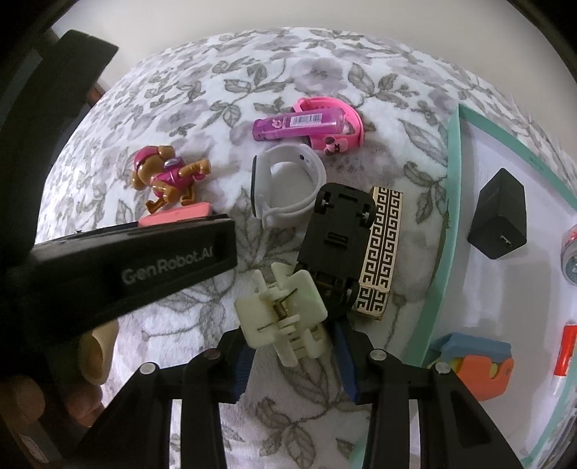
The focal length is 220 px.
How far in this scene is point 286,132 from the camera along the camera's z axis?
14.8 cm

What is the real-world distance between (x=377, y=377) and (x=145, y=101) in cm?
44.5

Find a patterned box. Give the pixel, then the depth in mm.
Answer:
(382,245), 119 mm

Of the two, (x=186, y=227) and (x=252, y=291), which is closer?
(x=186, y=227)

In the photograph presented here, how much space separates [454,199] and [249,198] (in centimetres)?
14.1

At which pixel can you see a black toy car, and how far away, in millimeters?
[335, 227], 112 millimeters

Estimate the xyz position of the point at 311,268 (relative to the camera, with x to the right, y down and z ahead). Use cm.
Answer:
(0.9, 0.7, 10.8)

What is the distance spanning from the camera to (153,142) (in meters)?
0.199

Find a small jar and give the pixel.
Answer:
(571, 252)

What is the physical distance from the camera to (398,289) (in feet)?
0.411

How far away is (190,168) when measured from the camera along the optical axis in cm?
15.2

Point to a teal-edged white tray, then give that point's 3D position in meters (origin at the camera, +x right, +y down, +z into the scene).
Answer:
[454,202], at (0.100, -0.032, 0.107)

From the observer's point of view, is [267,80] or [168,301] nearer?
[168,301]

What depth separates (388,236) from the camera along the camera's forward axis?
11.9 centimetres

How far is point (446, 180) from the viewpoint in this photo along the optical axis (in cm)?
13.6

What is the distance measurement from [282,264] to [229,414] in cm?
11.2

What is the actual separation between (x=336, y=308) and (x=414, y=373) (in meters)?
0.050

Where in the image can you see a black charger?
[500,223]

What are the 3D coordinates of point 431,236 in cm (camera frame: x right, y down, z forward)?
(9.5, -1.2, 12.9)

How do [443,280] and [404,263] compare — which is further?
[404,263]

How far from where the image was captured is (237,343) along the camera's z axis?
8.6 cm

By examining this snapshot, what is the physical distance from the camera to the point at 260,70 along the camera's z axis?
0.202m
